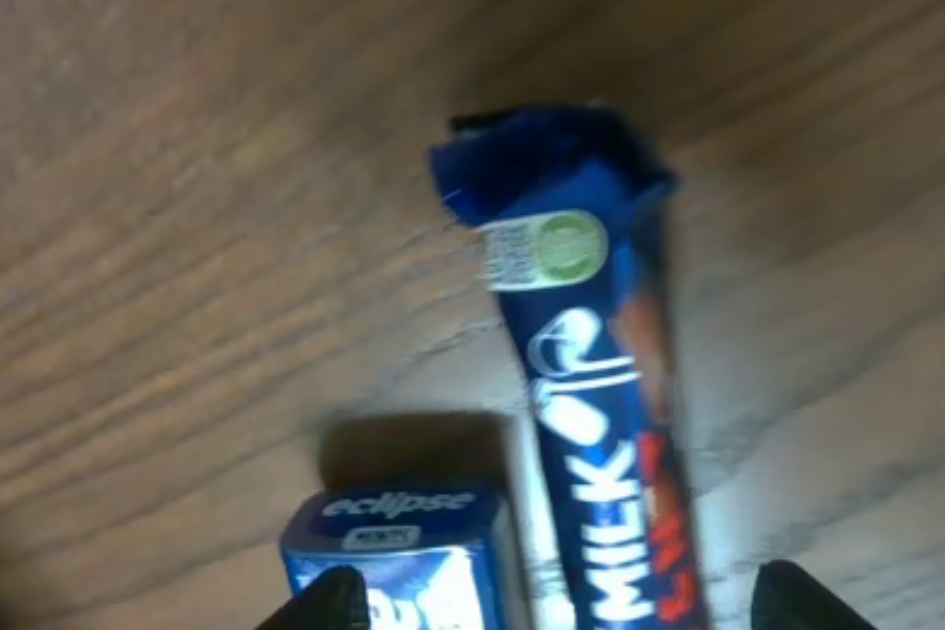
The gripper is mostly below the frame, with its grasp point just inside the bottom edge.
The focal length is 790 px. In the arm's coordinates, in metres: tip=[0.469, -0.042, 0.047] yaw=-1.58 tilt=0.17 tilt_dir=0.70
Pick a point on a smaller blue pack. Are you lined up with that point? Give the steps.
Smaller blue pack: pixel (425, 536)
Going straight down, the gripper lands at: (570, 510)
Error right in the image ≈ -0.026 m
Error up in the image ≈ -0.012 m
Image right, in the arm's axes = (cos(yaw), sin(yaw)) = (cos(-1.58), sin(-1.58)) = (-0.009, -1.000)
Image up, in the arm's axes = (-sin(yaw), cos(yaw)) = (1.000, -0.009)
Move = error right * image right + error up * image up = -0.026 * (-0.009, -1.000) + (-0.012) * (1.000, -0.009) = (-0.012, 0.026) m
New position = tip + move = (0.469, -0.042) + (-0.012, 0.026) = (0.457, -0.016) m
Length of the move = sqrt((-0.012)^2 + 0.026^2) = 0.029 m
Lined up (within 0.02 m)? 0.029 >= 0.02, so no
